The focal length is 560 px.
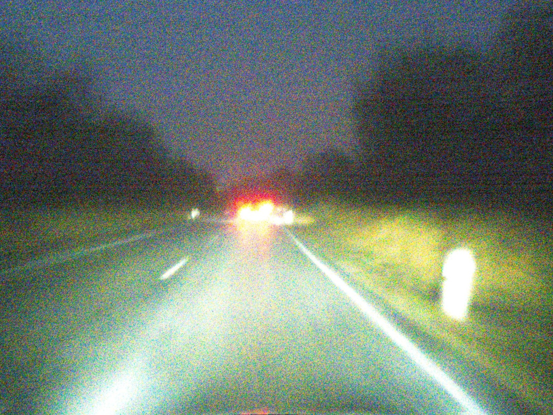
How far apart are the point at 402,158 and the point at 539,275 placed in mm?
16140

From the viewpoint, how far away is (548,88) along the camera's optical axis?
41.3ft

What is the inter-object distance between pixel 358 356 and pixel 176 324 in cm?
255

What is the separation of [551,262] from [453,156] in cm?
1045

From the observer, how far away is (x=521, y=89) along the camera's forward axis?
13592 mm

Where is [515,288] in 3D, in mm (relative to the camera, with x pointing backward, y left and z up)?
(-11277, -4791, -1547)

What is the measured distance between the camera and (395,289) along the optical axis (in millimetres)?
10935

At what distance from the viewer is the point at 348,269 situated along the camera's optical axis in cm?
1394

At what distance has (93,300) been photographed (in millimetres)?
8809

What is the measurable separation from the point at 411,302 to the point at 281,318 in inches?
97.6

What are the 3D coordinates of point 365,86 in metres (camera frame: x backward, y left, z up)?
(-31.88, -5.09, 6.58)

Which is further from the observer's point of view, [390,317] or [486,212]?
[486,212]

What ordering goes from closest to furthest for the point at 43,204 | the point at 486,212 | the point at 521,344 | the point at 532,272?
the point at 521,344, the point at 532,272, the point at 486,212, the point at 43,204

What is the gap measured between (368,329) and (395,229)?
16.7 meters

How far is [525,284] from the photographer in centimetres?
1118

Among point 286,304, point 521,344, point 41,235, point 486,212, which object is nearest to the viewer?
point 521,344

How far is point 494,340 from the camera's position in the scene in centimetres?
671

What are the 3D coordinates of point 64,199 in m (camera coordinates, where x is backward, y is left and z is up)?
(-32.65, 12.47, 0.44)

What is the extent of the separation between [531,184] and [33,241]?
62.0 ft

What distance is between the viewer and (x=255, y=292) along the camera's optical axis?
9734 millimetres

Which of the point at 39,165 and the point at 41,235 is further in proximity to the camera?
the point at 39,165

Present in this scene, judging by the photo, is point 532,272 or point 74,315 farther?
point 532,272

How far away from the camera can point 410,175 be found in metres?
24.4
